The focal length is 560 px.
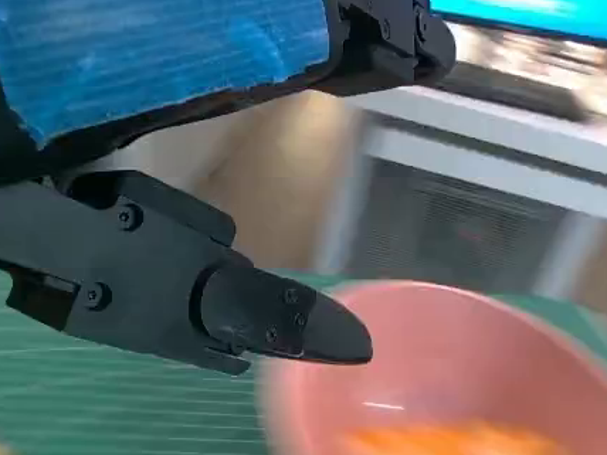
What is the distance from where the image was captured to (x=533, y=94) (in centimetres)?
96.0

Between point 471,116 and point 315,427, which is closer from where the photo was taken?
point 315,427

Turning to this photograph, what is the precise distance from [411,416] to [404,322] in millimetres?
56

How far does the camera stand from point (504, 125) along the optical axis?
2.861ft

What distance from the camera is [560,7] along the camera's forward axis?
971 millimetres

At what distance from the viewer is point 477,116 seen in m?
0.871

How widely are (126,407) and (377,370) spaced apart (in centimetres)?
14.9

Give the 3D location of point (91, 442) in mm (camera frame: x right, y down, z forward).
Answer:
(-115, 117, 310)

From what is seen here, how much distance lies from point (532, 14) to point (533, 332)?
844 millimetres

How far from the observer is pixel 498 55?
1153mm

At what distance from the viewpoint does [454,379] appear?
332mm

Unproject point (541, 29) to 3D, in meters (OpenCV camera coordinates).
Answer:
(0.437, -0.366, 0.990)

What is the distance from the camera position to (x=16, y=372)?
34.1 cm

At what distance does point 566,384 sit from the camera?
303 mm

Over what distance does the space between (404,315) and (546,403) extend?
0.309ft

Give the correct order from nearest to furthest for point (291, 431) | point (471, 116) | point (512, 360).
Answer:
point (291, 431)
point (512, 360)
point (471, 116)

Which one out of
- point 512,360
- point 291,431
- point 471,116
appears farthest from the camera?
point 471,116

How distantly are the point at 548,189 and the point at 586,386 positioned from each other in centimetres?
70.7

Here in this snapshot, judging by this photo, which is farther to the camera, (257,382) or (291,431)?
(257,382)

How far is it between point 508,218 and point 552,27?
0.520m

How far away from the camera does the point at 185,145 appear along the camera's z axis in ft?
5.919

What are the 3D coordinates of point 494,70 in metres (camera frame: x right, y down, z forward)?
(0.374, -0.308, 1.063)

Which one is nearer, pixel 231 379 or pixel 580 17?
pixel 231 379
